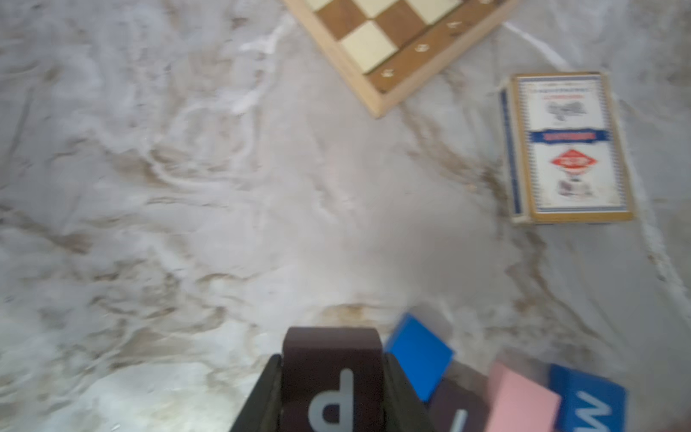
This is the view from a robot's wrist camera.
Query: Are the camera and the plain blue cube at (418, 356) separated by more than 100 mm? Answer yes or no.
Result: yes
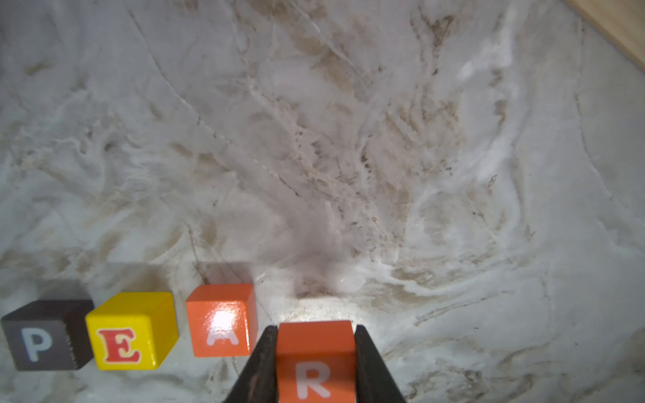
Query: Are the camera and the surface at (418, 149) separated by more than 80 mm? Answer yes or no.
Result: yes
